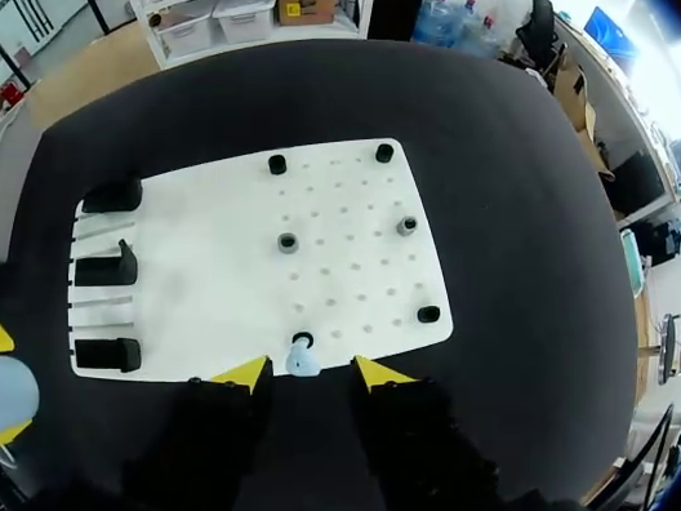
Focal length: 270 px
Input: Quick sanity check: the white board at (221, 284) more than 70 millimeters out from the camera?
A) Yes B) No
Output: A
Input: Is the surface at (192, 276) more remote from the camera than the surface at (379, 127)?
A) No B) Yes
Output: A
Input: So how far away from us is the surface at (125, 201) in this picture?
A) 150 millimeters B) 84 millimeters
Output: A
Input: How far does the camera sit from the surface at (419, 160)?
A) 211 millimeters B) 377 millimeters
Output: A
Input: From the camera, how far is the surface at (427, 266)?
A) 181 millimeters B) 59 millimeters C) 103 millimeters D) 33 millimeters
Output: A
Input: Determine whether the surface at (305, 305) is located at a distance greater than 200 millimeters from the camera.
A) Yes B) No
Output: B
